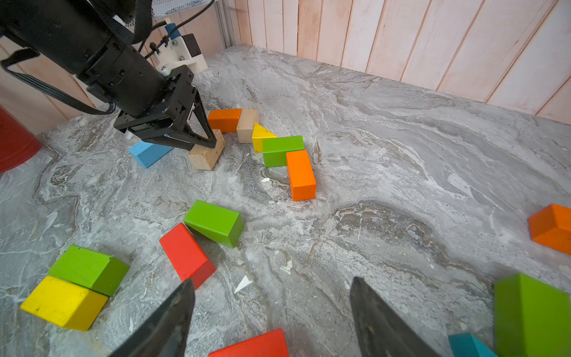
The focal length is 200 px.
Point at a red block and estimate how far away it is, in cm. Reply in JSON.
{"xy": [193, 265], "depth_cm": 19.5}
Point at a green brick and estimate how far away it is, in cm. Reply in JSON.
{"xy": [96, 270], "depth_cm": 19.9}
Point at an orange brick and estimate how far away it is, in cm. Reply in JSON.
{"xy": [302, 179], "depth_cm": 24.9}
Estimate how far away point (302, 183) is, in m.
0.24
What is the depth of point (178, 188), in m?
0.30
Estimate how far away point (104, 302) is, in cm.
20.5
